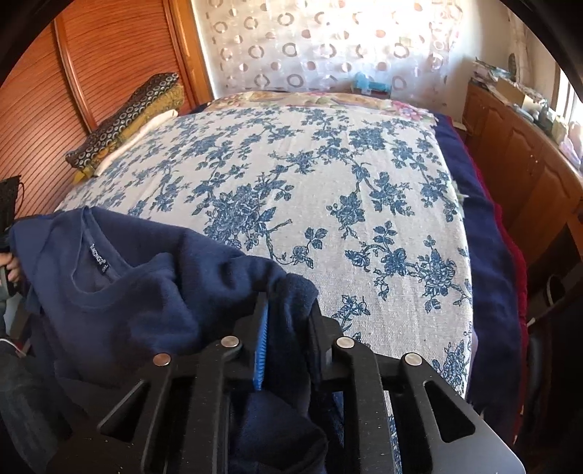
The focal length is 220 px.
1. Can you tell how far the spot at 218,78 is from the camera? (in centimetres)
181.0 centimetres
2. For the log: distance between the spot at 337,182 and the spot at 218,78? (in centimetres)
241.7 centimetres
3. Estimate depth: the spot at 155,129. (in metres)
0.406 metres
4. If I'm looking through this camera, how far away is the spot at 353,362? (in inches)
2.6 inches
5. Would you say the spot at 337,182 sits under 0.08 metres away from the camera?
no
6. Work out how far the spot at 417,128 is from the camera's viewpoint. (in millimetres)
260 millimetres
